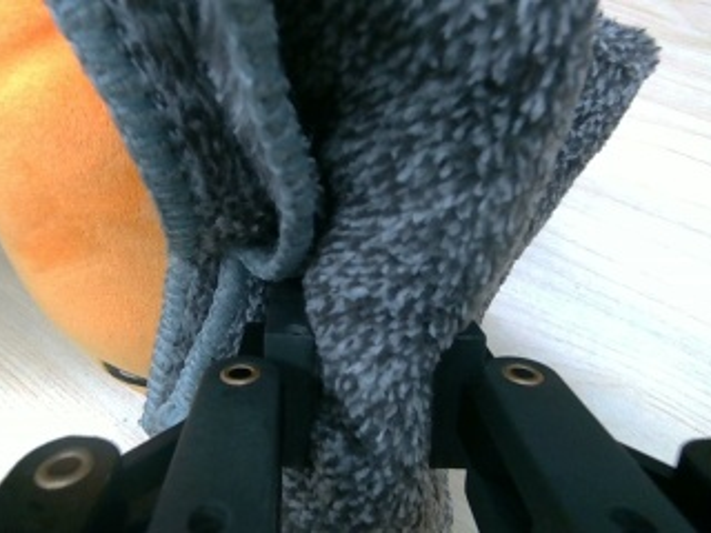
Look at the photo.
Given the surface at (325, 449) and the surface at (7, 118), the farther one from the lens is the surface at (7, 118).
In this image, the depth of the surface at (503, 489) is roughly 6.6 cm.
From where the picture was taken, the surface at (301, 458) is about 7.4 cm away.
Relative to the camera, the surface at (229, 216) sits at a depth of 7.2 cm.
